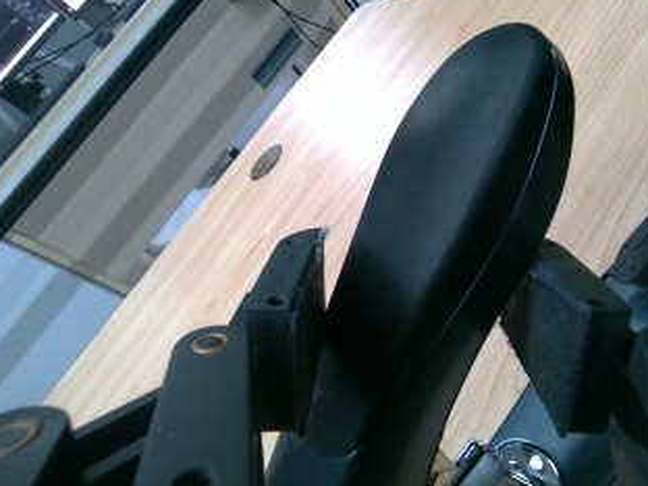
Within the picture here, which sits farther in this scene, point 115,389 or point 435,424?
point 115,389

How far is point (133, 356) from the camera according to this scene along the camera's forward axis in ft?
1.540

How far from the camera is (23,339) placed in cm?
136.0

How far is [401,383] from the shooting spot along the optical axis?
78mm

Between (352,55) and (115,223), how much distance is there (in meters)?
1.180

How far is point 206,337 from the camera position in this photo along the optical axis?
0.073 m

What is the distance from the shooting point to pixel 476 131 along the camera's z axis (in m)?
0.076

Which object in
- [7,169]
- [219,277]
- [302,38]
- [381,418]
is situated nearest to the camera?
[381,418]

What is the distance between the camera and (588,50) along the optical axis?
26.4cm

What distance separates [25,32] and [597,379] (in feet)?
6.428

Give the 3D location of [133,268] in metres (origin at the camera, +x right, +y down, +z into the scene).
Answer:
(-0.647, 0.089, 1.616)

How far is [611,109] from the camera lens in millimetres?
230

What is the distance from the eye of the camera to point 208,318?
40.7 cm

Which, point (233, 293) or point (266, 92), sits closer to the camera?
point (233, 293)

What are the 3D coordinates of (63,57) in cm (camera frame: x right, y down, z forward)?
(-93.0, -66.8, 170.3)

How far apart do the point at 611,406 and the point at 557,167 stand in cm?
4.0

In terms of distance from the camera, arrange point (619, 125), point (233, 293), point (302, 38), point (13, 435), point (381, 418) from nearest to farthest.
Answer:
1. point (13, 435)
2. point (381, 418)
3. point (619, 125)
4. point (233, 293)
5. point (302, 38)

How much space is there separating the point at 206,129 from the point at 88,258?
0.542m

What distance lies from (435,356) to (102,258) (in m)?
1.556

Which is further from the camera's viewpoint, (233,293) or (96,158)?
(96,158)

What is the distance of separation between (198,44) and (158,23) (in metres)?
0.375

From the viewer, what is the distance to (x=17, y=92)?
1640 millimetres

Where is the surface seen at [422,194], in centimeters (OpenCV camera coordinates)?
(1.8, -0.9, 8.2)
